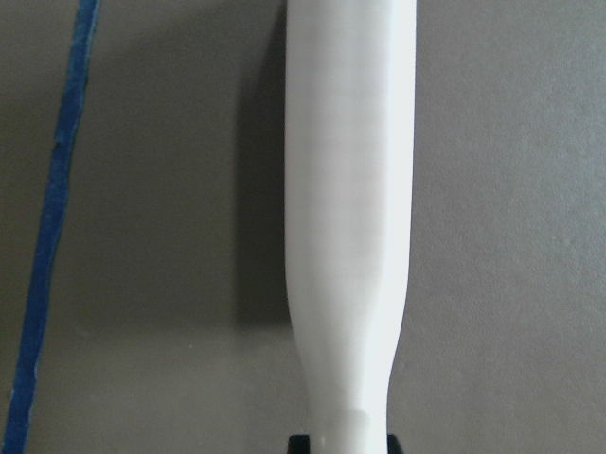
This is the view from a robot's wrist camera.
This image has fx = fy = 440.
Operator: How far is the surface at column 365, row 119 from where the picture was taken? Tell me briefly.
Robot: 4.8 inches or so.
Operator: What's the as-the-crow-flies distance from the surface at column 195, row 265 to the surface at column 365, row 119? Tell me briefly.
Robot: Approximately 4.2 inches.
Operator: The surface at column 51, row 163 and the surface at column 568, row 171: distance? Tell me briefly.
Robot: Just about 9.0 inches.
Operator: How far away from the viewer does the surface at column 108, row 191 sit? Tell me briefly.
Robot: About 7.6 inches from the camera.
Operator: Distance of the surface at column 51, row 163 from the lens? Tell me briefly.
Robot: 7.5 inches from the camera.
